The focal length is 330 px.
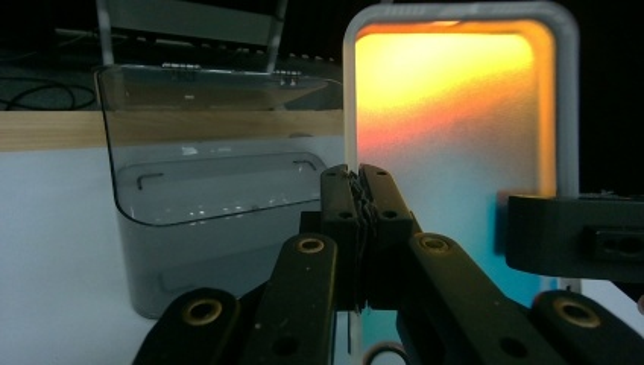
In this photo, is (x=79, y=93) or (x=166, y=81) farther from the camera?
(x=79, y=93)

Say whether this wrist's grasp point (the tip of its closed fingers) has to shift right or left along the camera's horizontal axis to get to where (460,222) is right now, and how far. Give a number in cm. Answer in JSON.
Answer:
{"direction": "right", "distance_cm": 4.6}

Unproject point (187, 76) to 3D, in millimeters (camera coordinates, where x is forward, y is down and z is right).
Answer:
(283, -91, -115)

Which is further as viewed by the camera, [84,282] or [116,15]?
[116,15]

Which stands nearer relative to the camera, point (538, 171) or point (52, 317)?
point (538, 171)

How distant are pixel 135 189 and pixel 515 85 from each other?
29.3cm

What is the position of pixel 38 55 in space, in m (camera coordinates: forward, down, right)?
(1.469, -0.570, -1.268)

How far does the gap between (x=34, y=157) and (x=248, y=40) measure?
5.088 ft

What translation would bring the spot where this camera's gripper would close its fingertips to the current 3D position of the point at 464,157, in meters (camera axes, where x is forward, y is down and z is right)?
(0.024, -0.017, 0.049)

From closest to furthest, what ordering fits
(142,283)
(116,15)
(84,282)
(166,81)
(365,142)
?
1. (365,142)
2. (142,283)
3. (84,282)
4. (166,81)
5. (116,15)

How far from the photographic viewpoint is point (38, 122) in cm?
34.2

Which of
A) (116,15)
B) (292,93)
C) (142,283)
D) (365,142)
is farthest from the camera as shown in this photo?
(116,15)

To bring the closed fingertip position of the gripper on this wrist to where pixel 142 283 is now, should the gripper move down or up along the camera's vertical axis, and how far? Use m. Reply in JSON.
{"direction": "down", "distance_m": 0.052}

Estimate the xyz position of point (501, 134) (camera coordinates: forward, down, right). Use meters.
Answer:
(0.140, -0.020, 0.078)

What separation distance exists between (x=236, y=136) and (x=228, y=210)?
0.143 meters

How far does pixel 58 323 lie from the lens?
0.652 feet

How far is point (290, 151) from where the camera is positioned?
0.406m

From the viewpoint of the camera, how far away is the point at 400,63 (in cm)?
13.6

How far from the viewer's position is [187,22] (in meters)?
1.471

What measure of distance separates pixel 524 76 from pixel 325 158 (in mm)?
289

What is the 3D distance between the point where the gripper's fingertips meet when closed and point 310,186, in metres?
0.256

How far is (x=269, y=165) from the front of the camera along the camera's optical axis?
37.3cm

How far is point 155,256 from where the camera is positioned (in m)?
0.173

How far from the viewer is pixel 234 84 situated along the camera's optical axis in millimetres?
314

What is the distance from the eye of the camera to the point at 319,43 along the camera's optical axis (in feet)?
7.490

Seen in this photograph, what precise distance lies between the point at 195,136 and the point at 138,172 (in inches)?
4.28

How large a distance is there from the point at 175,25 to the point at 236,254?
61.96 inches
